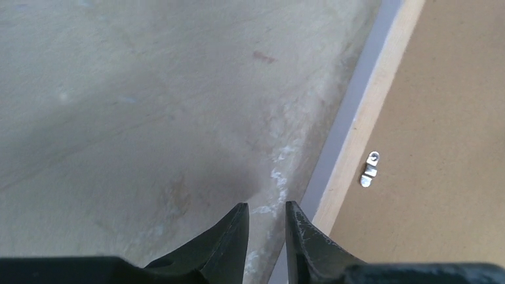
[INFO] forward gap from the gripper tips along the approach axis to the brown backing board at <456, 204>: 0.045 metres
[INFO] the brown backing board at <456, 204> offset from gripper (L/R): 0.149 metres to the right
